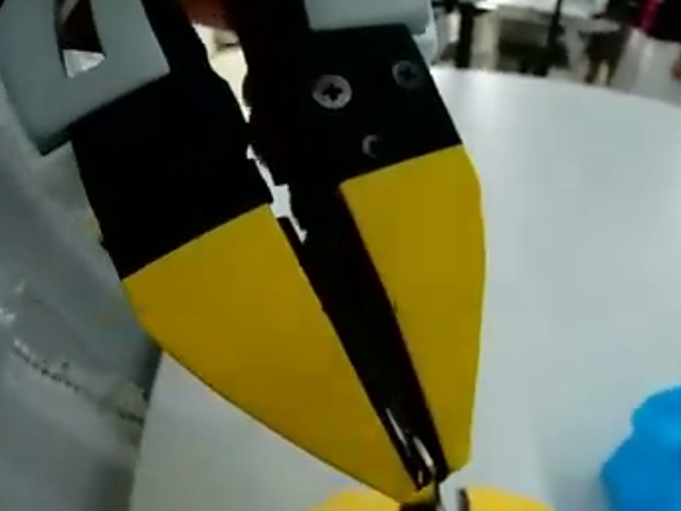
Comparing how far point <491, 44> and point <577, 490> are from the camera, the farther is point <491, 44>.
The image puts point <640, 317> at a depth of 8 inches.
The depth of point <640, 345> is 8 inches.
From point <640, 345> to point <491, 44> it is 100 inches.
Point <656, 444> sits 4 inches from the camera.
